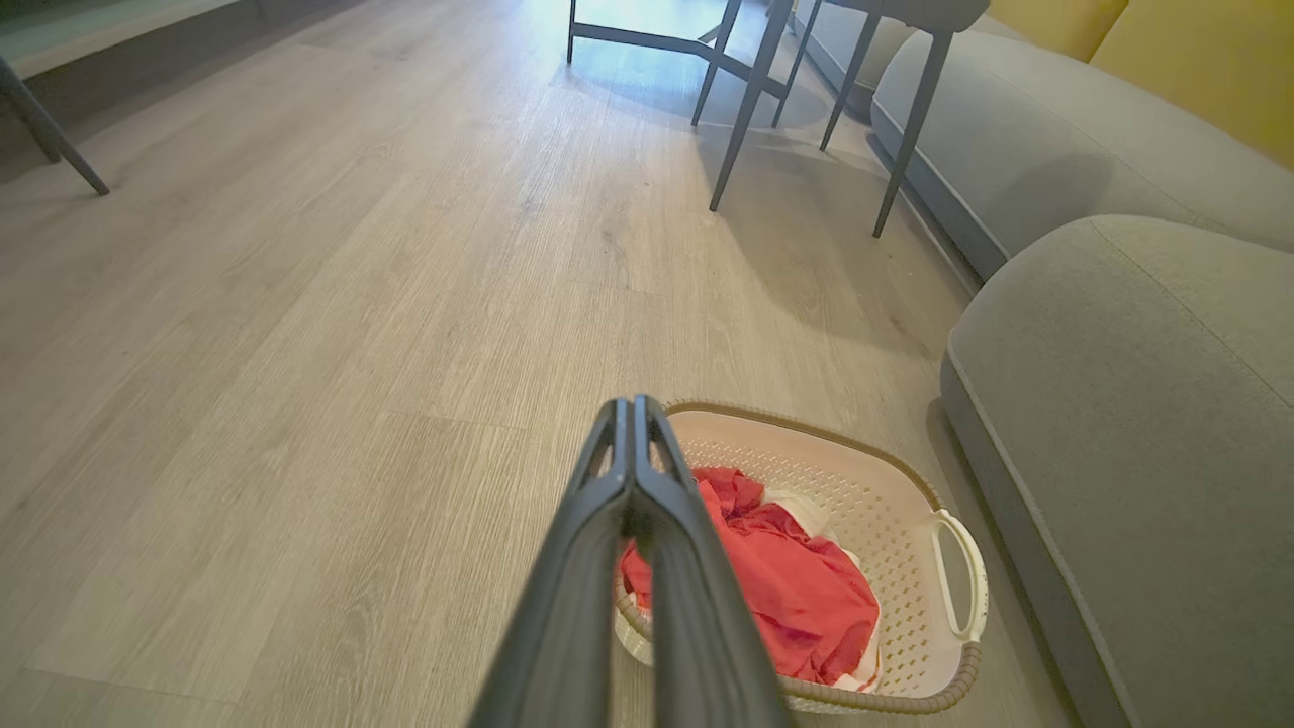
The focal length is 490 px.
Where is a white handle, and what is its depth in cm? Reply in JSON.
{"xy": [967, 633], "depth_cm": 36.1}
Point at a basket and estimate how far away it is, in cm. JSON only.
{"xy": [806, 461], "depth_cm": 51.4}
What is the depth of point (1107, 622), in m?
0.405
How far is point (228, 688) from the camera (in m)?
0.385
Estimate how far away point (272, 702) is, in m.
0.383
